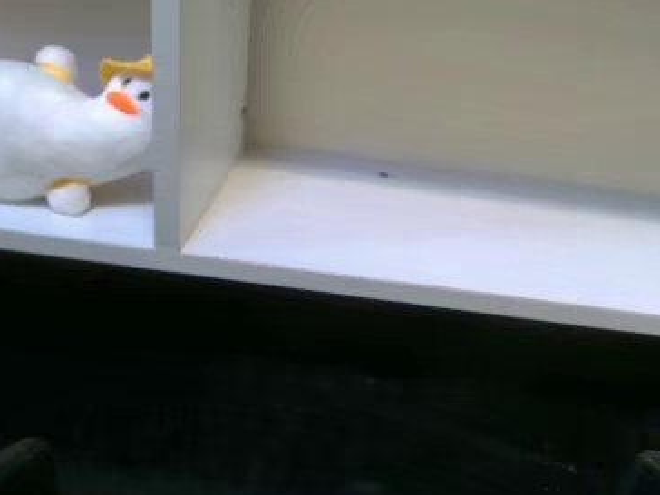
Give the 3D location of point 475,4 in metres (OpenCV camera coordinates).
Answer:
(0.106, -0.176, 0.436)

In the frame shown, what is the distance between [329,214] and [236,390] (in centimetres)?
12.3

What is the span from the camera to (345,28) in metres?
0.447

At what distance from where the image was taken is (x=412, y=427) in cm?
33.7

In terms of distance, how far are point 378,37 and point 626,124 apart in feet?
0.684

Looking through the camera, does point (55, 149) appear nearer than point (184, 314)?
Yes

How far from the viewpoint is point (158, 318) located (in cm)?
40.5

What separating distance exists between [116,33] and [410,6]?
208 mm

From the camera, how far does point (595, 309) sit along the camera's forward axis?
31.0cm

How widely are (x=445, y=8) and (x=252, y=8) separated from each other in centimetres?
14.0

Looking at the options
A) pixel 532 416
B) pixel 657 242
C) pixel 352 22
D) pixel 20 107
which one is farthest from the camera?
pixel 352 22

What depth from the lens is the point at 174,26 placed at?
26.9 cm

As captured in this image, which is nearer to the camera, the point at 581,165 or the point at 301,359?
the point at 301,359

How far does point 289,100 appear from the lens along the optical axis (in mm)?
473

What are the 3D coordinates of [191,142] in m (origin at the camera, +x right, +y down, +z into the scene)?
(-0.072, -0.054, 0.312)

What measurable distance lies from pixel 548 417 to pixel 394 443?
10.3cm

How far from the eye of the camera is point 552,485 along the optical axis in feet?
1.014

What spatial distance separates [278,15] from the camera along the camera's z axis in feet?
1.461

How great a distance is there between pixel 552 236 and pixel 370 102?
176mm

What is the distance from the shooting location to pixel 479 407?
0.360 m

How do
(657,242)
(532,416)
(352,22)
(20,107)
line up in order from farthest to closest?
1. (352,22)
2. (657,242)
3. (532,416)
4. (20,107)

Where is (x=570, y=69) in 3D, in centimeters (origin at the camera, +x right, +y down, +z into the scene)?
(18.3, -13.5, 45.3)

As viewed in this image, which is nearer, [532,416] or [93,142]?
[93,142]
